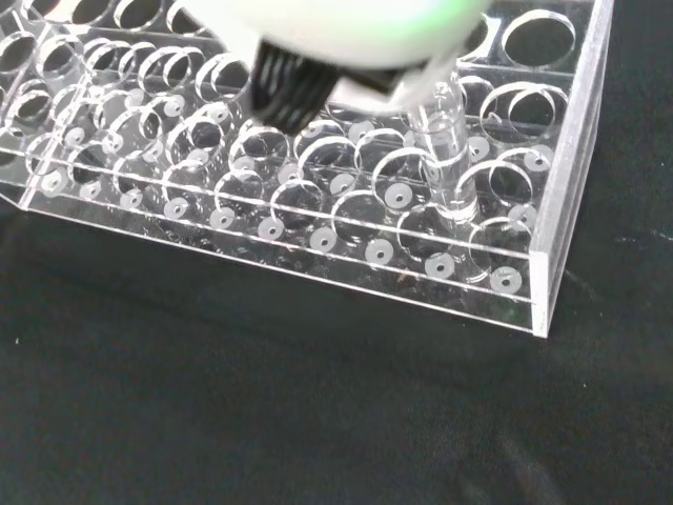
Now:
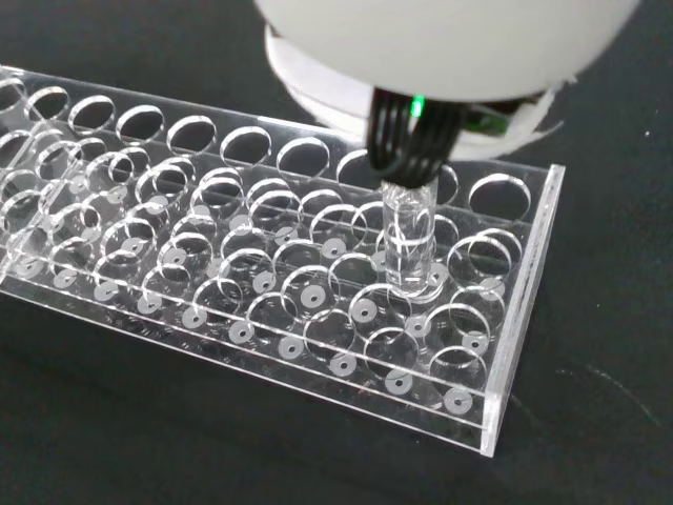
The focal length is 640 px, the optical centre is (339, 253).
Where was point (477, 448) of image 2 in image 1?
[529, 328]
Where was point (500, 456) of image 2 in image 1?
[555, 335]
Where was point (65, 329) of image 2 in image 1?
[96, 241]
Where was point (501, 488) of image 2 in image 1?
[557, 368]
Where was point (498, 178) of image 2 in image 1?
[537, 15]
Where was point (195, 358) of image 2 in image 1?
[228, 260]
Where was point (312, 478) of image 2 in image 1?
[355, 370]
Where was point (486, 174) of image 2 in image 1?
[522, 11]
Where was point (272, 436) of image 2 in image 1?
[311, 331]
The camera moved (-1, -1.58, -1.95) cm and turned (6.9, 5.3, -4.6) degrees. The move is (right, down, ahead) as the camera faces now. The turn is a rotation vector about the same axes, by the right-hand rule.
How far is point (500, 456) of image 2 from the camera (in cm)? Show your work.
In image 1: (555, 335)
Lens distortion: small
Without the rotation = (555, 335) rotated by (-6.9, -5.3, 4.6) degrees = (485, 427)
Shift in y = 427 − 456 = -29 px
Pixels from centre = 427 − 253 = 174 px
Depth = (focal length × move down − pixels from centre × move ahead) / shift = (640 × (-1.58) − 174 × (-1.95)) / (-29) = (-1011.2 − (-339.3)) / (-29) = -671.9 / (-29) = 23.2 cm
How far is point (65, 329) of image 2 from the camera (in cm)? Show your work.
In image 1: (96, 241)
Lens distortion: small
Without the rotation = (96, 241) rotated by (-6.9, -5.3, 4.6) degrees = (23, 297)
Shift in x = 23 − 65 = -42 px
Pixels from centre = 23 − 339 = -316 px
Depth = (focal length × move right − pixels from centre × move ahead) / shift = (640 × (-1) − (-316) × (-1.95)) / (-42) = (-640 − 616.2) / (-42) = -1256.2 / (-42) = 29.9 cm
